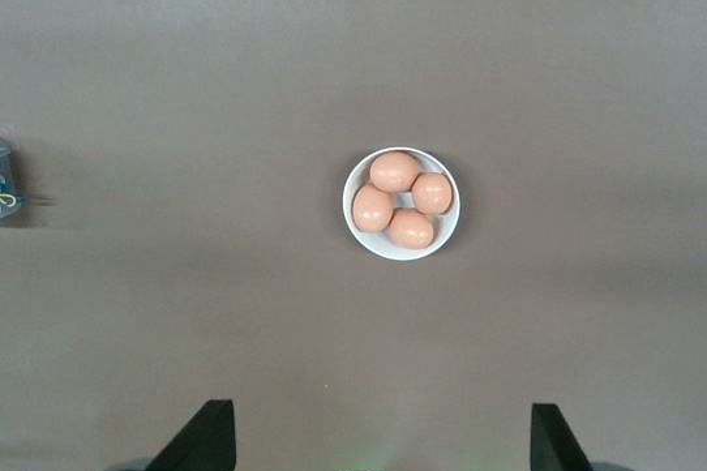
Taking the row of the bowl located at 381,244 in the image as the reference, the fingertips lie below it.
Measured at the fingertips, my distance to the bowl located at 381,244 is 38.0 cm.
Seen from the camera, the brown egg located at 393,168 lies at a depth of 50.3 cm.
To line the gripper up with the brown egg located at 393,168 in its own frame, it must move 8.1 cm up.
